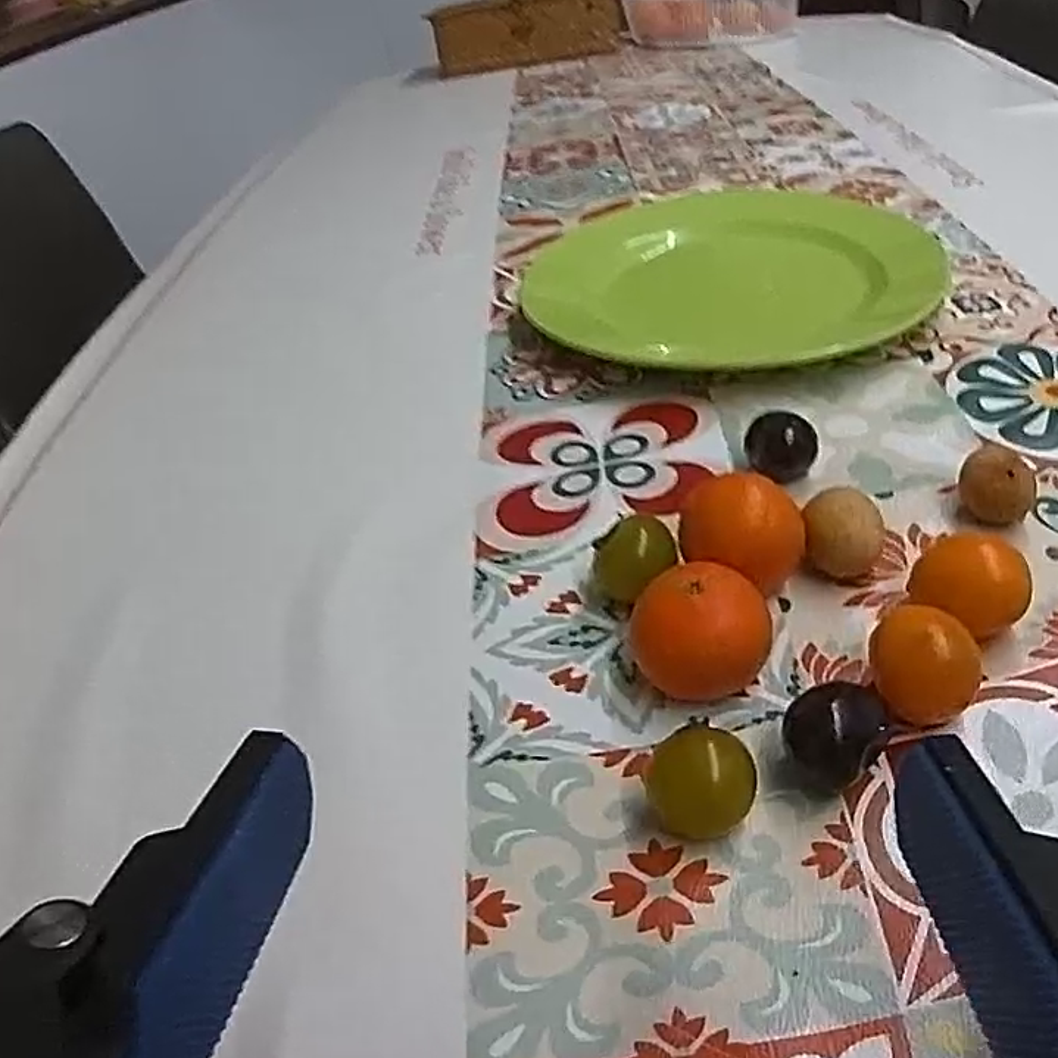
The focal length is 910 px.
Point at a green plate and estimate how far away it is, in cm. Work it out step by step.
Location: (723, 278)
Opposite edges: (524, 280), (948, 280)
Size in pixels = 948 - 524 = 424 px
True size ≈ 21.4 cm
Depth = focal length · true size / size in pixels = 910 · 21.4 / 424 = 45.9 cm
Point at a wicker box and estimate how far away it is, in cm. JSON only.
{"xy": [542, 27], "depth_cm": 110.3}
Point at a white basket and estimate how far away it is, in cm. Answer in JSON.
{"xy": [682, 13], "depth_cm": 108.4}
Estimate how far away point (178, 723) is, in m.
0.272
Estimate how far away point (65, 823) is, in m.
0.241
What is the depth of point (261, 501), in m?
0.370
